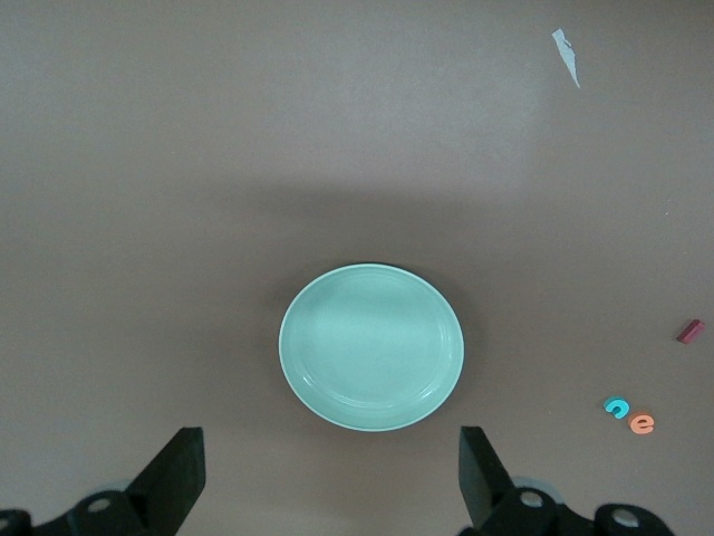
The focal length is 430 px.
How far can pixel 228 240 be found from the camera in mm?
461

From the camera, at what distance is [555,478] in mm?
522

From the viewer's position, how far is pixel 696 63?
0.385 metres

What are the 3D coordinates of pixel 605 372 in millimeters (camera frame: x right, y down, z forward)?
(272, 111, 477)

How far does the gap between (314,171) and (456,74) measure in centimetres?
16.3

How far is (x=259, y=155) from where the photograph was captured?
0.433 m

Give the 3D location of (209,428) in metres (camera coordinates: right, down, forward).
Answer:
(-0.187, 0.192, 0.531)

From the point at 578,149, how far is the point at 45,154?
538mm

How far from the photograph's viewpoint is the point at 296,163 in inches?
17.03

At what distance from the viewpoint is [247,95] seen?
41.6 cm

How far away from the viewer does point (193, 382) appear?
513 millimetres

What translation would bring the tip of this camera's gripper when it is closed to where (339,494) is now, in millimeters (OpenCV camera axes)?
(-16, 220, 384)

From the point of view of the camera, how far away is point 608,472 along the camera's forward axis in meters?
0.515

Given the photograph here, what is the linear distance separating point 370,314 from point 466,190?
16.3cm

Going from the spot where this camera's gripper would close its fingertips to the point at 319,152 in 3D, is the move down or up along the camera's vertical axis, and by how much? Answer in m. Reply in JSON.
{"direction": "up", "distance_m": 0.181}

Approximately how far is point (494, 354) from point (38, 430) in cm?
57.6

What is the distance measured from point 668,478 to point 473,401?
0.844ft

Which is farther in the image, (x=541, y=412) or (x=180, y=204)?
(x=541, y=412)

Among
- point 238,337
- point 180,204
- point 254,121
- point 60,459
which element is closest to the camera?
point 254,121

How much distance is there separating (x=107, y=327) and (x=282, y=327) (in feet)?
0.713

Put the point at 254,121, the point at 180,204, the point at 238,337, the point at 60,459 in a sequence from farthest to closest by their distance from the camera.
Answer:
the point at 60,459, the point at 238,337, the point at 180,204, the point at 254,121

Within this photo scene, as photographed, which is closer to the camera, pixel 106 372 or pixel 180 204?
pixel 180 204

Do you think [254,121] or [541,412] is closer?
[254,121]

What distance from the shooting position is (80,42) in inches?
16.21

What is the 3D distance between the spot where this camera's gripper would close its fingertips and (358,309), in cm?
30.4

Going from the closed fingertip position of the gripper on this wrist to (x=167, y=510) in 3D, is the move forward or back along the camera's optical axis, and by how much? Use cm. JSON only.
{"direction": "back", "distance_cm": 4.2}

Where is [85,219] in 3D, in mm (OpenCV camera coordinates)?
(-297, -58, 463)
